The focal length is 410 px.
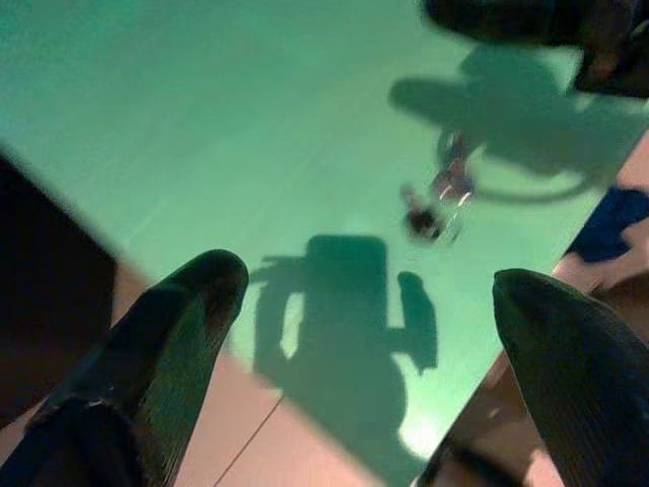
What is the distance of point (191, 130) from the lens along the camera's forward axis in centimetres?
28.1

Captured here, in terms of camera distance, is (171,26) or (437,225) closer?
(437,225)

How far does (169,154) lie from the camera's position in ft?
0.906

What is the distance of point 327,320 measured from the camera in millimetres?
231

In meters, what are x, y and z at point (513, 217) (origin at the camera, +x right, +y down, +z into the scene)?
(0.106, -0.020, 0.234)

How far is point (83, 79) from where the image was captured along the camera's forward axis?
0.308 meters

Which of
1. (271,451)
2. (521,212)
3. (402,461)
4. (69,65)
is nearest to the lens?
(402,461)

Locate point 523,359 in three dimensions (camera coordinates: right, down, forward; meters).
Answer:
(0.042, 0.023, 0.087)

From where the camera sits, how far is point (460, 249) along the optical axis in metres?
0.233

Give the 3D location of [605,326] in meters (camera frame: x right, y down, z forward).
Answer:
(0.047, 0.013, 0.069)

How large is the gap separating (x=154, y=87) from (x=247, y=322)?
193mm

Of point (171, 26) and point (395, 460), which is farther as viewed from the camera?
point (171, 26)

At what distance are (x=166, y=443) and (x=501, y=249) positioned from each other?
0.207 meters

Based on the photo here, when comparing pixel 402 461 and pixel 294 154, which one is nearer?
pixel 402 461

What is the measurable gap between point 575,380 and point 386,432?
15.8cm

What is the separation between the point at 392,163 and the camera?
25.4 cm

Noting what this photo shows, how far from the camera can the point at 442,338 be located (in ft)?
0.722

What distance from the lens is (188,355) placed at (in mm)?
74

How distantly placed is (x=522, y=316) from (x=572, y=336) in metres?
0.016

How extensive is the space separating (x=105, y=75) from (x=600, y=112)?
34.8cm

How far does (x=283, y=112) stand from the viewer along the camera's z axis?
0.906ft

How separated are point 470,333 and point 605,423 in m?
0.162

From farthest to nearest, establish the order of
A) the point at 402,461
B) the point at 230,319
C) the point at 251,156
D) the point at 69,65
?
the point at 69,65 > the point at 251,156 > the point at 402,461 > the point at 230,319
